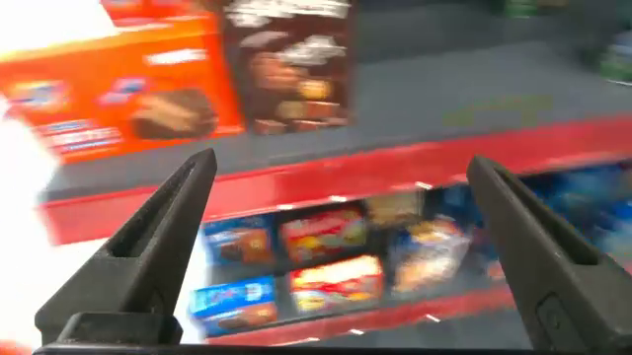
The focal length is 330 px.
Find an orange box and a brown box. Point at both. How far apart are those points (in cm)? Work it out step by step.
Orange box: at (118, 84), depth ≈ 23.9 cm
Brown box: at (286, 64), depth ≈ 23.6 cm
Difference across the image ≈ 12.5 cm
Depth difference = 23.9 − 23.6 = 0.3 cm
Distance = √(difference across the image² + depth difference²) = √(12.5² + 0.3²) = 12.5 cm
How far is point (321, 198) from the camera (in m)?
0.278
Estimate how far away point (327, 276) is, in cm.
54.3
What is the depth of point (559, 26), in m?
0.409
